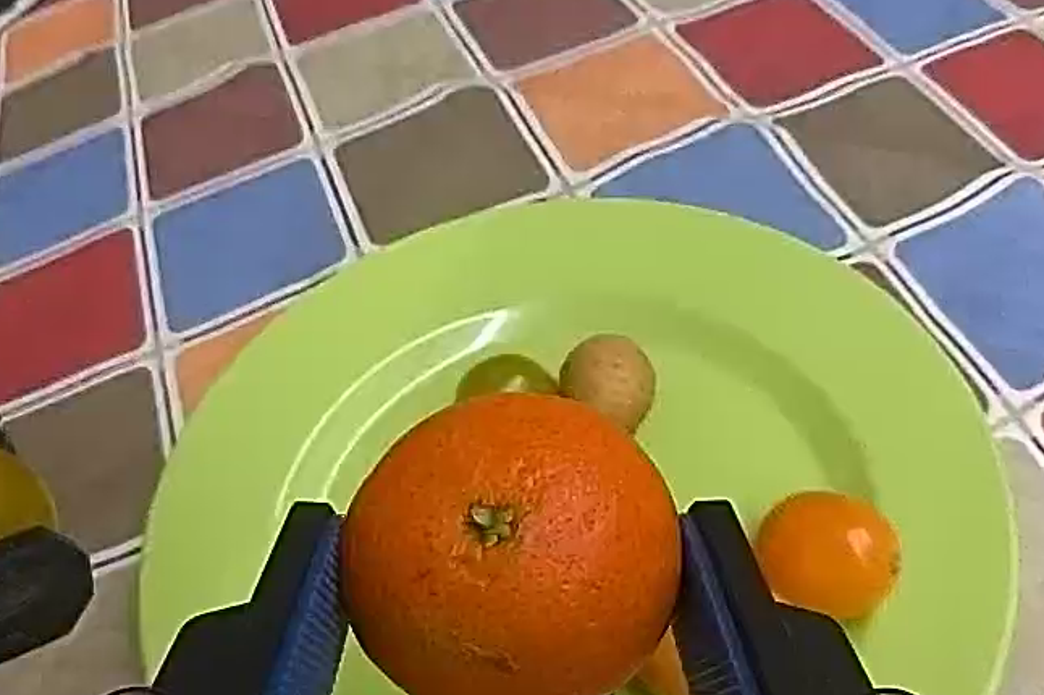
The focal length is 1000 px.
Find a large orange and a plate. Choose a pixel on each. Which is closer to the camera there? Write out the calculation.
Large orange: at (513, 556), depth ≈ 10.4 cm
Plate: at (900, 359), depth ≈ 25.8 cm
Comparison: 10.4 < 25.8
Closer: large orange
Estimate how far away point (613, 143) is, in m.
0.368
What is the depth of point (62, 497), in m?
0.286
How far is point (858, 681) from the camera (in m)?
0.083
